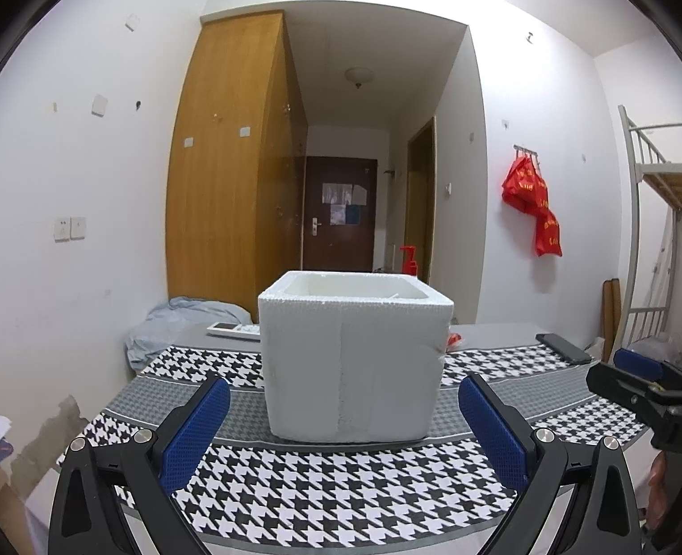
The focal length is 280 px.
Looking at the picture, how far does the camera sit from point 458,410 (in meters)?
0.314

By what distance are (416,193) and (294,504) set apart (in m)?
2.993

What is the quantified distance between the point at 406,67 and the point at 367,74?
0.406 m

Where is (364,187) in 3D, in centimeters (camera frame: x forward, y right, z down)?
(389.1, 34.4, -133.0)

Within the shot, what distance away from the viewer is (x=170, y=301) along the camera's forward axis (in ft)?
4.704

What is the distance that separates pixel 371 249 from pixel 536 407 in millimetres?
3805

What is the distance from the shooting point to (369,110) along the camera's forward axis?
3.108m

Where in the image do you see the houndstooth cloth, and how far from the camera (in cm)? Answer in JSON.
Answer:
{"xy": [323, 490], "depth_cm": 19.4}

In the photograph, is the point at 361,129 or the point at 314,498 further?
the point at 361,129

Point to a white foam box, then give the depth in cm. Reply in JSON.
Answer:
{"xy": [352, 356], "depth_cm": 24.0}

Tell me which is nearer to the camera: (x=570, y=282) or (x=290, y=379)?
(x=290, y=379)

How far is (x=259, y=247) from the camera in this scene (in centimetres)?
155.3

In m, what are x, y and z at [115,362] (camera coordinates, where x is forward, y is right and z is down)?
(0.918, -1.056, 0.370)

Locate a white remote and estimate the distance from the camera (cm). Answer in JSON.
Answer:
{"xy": [235, 330], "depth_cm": 53.7}

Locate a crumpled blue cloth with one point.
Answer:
[180, 329]

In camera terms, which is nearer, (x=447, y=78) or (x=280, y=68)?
(x=280, y=68)

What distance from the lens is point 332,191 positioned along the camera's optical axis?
12.756 ft

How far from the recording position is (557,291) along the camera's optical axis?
1452 millimetres

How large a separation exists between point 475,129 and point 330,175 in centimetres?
269.7

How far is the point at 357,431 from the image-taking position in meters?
0.255

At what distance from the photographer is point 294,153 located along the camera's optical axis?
104.14 inches
